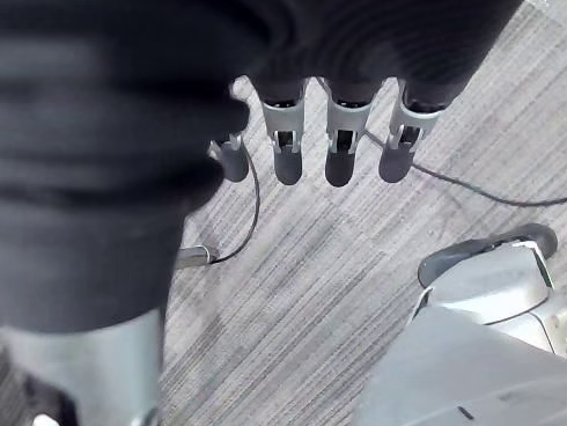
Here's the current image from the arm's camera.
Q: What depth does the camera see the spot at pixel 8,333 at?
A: It's 6.5 centimeters away.
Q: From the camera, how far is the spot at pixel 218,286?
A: Looks like 72.2 centimeters.
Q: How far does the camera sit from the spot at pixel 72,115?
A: Estimated at 4.7 centimeters.
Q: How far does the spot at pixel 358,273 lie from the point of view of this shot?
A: The spot at pixel 358,273 sits about 61.6 centimeters away.
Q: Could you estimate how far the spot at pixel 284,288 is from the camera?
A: Its depth is about 67.0 centimeters.
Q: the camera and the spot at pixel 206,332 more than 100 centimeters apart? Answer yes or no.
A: No.
